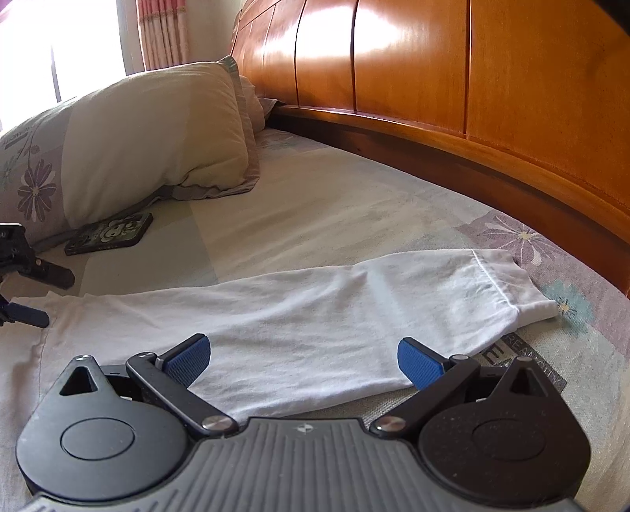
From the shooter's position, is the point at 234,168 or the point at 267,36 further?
the point at 267,36

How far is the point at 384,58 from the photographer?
39.2 centimetres

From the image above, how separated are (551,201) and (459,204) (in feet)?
0.401

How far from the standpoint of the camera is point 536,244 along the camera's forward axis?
0.239 m

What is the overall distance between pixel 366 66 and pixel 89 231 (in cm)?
56.9

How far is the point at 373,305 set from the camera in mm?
207

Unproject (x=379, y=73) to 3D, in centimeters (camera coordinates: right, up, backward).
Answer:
(13.2, 34.4, -41.7)

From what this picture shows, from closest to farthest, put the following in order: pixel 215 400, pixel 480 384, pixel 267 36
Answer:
pixel 480 384
pixel 215 400
pixel 267 36

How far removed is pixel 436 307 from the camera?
0.636 feet

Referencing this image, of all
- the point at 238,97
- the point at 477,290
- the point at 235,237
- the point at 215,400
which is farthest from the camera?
the point at 238,97

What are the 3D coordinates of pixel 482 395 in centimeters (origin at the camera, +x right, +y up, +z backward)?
(5.8, -4.1, -7.7)

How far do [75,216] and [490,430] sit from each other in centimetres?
56.8

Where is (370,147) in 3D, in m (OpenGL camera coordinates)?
(0.127, 0.235, -0.518)

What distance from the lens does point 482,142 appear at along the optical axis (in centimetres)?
30.4

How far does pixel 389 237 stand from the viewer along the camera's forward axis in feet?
0.911

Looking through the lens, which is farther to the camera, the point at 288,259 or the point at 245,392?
the point at 288,259

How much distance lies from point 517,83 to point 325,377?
36.9cm

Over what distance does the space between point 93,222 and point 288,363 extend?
455 millimetres

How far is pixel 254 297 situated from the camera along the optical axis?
0.233m

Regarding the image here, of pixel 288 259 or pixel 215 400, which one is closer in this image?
pixel 215 400

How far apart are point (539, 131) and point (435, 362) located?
313 mm

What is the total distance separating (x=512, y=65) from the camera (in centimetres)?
21.2

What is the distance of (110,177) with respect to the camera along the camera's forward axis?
1.251ft
